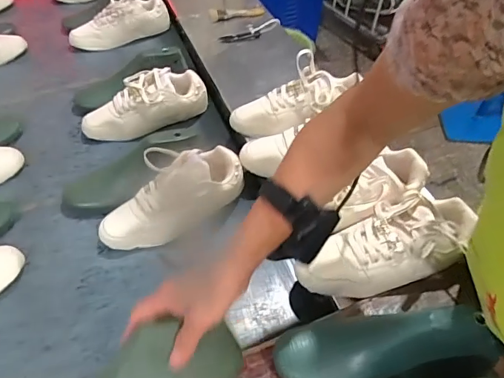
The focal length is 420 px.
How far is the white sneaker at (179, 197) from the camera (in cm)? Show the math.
Edge pixels: (102, 242), (237, 154)
True size across the view ≈ 26.6 cm
Size in the image = √((237 - 102)² + (242 - 154)²) = 161 px
Depth = focal length · true size / size in the image = 420 · 26.6 / 161 = 69.4 cm
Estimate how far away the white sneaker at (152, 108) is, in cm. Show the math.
Edge pixels: (81, 127), (203, 81)
True size across the view ≈ 26.6 cm
Size in the image = √((203 - 81)² + (127 - 81)²) = 130 px
Depth = focal length · true size / size in the image = 420 · 26.6 / 130 = 85.9 cm
